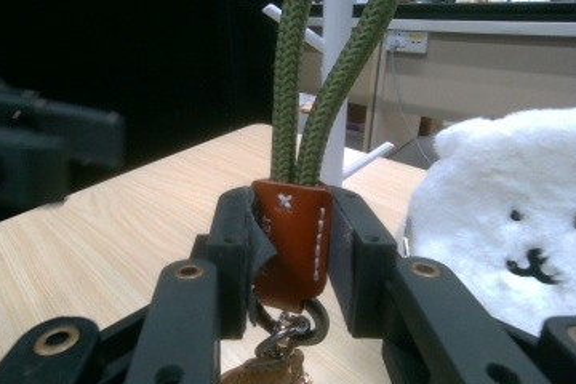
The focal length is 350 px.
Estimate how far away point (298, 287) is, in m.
0.091
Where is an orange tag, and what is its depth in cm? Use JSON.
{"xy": [292, 212], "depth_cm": 8.9}
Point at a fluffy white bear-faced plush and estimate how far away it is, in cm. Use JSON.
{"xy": [501, 207], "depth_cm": 18.8}
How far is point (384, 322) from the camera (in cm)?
7.5
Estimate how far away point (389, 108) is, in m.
1.608
